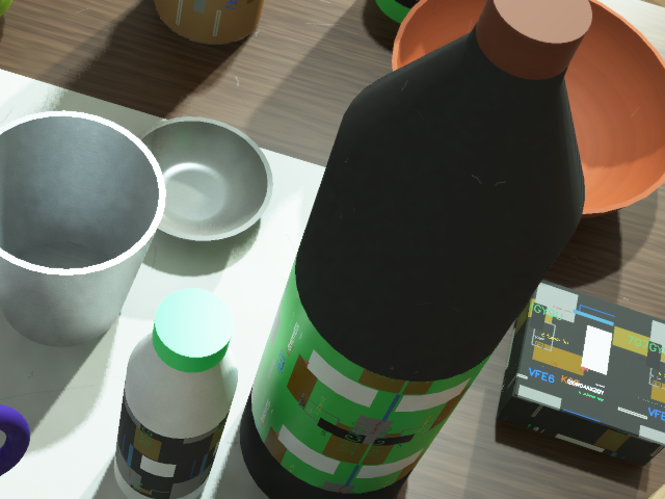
What is the distance between the bottle seen at <419, 254> and the box seen at <590, 373>, measured point to point? Measure in inches. No need to be exact. Reply in plain English. Answer: 10 inches
What is the distance between point <276, 339> and point <464, 149>, measured point to point? Measure in inches. No need to be exact. Reply in plain English. Answer: 6 inches
What is the distance between point <587, 234> and point <244, 355>, measured point to point? Measure in inches. No need to be exact. Reply in plain English. Answer: 9 inches
What is the distance between point <617, 320> and point <69, 276>, measured point to point? Measure in inches. No need to be exact. Reply in plain English. Answer: 12 inches
